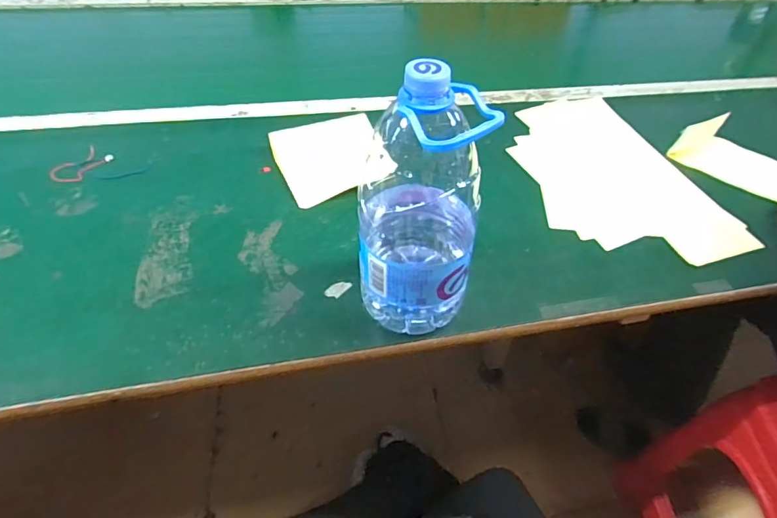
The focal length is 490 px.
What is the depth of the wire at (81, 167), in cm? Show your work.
Opposite edges: (55, 183), (106, 154)
True size ≈ 7.0 cm
Apparent size = √((106 − 55)² + (183 − 154)²) = 59 px
Depth = focal length × true size ÷ apparent size = 490 × 7.0 ÷ 59 = 58.1 cm
